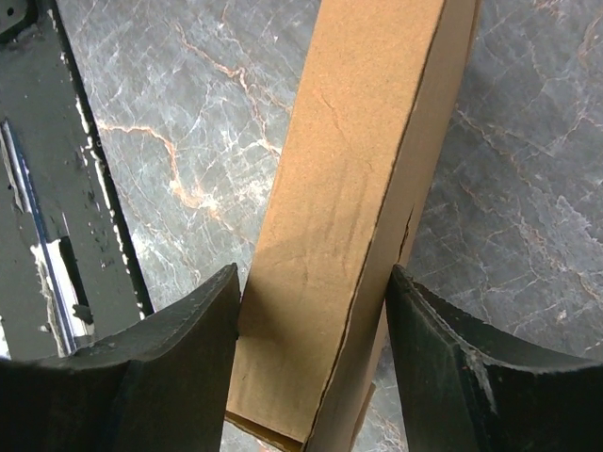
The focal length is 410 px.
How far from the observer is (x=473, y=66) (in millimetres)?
215

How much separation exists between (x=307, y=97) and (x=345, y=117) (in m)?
0.015

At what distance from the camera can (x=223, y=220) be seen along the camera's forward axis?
0.255 meters

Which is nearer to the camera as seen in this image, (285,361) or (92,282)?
(285,361)

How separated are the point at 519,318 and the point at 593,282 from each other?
0.128 feet

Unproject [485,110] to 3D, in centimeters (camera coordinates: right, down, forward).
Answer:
(9.8, -6.1, 21.2)

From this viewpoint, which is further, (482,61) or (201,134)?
(201,134)

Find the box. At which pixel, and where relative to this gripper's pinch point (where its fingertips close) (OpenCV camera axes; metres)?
(344, 188), offset (0.009, -0.029, -0.021)

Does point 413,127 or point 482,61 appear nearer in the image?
point 413,127

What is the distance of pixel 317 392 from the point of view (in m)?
0.125

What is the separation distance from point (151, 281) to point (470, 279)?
19.6cm

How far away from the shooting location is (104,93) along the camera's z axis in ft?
0.934

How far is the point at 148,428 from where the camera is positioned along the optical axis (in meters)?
0.068

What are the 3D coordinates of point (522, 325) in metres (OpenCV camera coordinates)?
(0.114, 0.051, 0.203)

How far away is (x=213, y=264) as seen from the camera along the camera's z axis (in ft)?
0.841

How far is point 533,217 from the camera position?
0.203 metres

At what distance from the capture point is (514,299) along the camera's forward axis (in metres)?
0.205

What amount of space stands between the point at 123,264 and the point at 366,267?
20.4 cm
